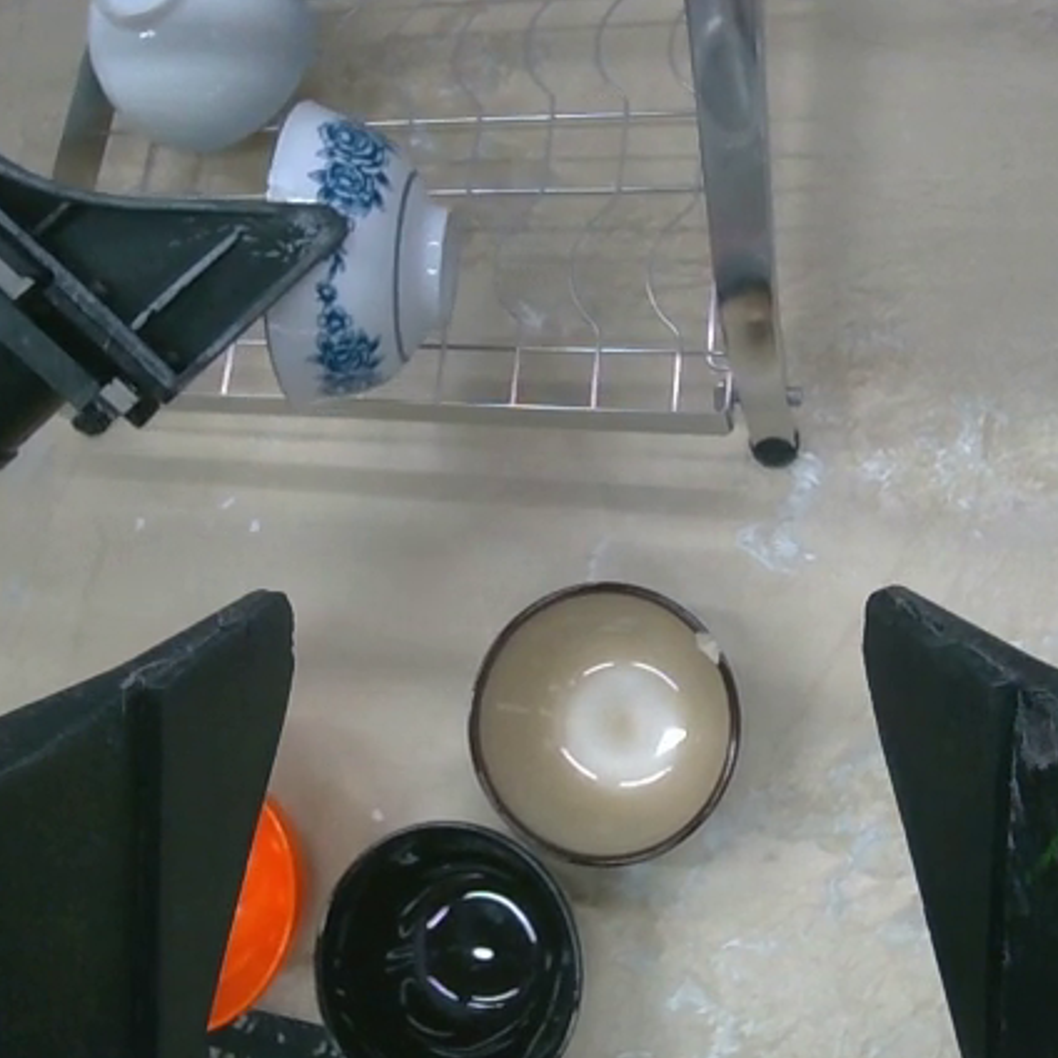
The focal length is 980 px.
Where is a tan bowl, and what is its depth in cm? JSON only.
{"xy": [602, 729], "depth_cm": 44.4}
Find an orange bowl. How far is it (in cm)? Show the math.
Position in the image: (270, 897)
Edge pixels: (243, 1011), (289, 824)
Apparent size = sqrt((289 - 243)^2 + (1011 - 824)^2) = 193 px
Real size: about 7.9 cm
Depth = focal length * real size / apparent size = 980 * 7.9 / 193 = 40.1 cm
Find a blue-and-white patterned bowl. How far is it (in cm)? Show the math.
Position in the image: (370, 305)
Edge pixels: (361, 126), (361, 390)
Apparent size = 390 - 126 = 264 px
Real size: about 9.7 cm
Depth = focal length * real size / apparent size = 980 * 9.7 / 264 = 36.0 cm
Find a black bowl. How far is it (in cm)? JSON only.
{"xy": [447, 946], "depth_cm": 42.9}
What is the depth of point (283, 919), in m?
0.419
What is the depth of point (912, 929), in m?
0.405
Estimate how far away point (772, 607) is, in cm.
44.9
